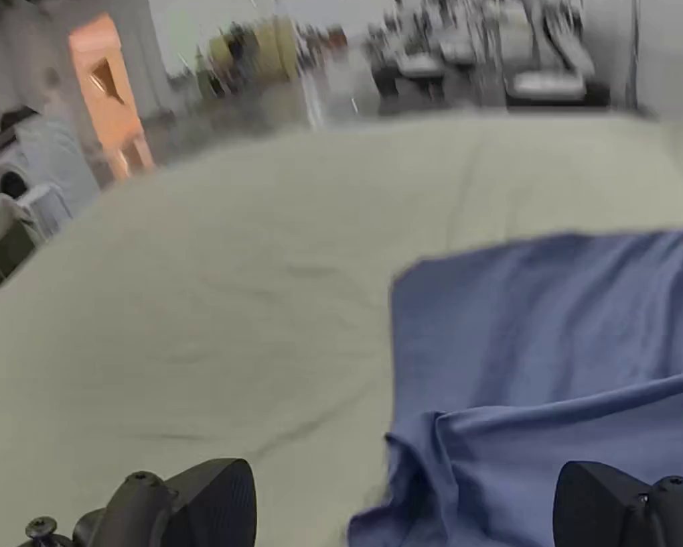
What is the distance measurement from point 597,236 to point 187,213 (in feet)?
2.13

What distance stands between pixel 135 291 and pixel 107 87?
26.680ft

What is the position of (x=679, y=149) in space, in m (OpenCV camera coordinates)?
(0.749, -0.301, 0.597)

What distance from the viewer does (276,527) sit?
196 millimetres

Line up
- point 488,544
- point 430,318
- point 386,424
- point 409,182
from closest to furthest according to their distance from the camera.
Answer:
point 488,544 → point 386,424 → point 430,318 → point 409,182

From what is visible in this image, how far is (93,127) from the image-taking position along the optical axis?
6302mm

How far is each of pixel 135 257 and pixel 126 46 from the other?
7617 mm

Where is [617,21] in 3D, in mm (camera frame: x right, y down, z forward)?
(2382, -2401, 2346)

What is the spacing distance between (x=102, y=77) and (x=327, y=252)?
8335 millimetres

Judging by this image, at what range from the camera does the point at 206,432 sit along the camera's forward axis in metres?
0.27

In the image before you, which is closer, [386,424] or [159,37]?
[386,424]

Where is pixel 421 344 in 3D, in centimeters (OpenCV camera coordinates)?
(6.3, 5.7, 29.5)

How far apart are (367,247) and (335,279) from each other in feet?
0.21

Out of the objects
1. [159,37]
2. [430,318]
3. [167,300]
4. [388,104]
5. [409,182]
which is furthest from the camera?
[159,37]

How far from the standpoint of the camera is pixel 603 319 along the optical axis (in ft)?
0.86

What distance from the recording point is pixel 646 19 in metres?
1.94

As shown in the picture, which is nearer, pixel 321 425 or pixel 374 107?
pixel 321 425

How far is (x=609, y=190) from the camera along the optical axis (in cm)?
46.7

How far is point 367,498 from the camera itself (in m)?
0.20

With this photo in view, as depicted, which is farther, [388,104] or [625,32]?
[388,104]

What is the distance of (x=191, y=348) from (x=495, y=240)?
1.127 feet

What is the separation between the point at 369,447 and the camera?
0.23 metres

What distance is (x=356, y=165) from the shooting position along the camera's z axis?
697 millimetres
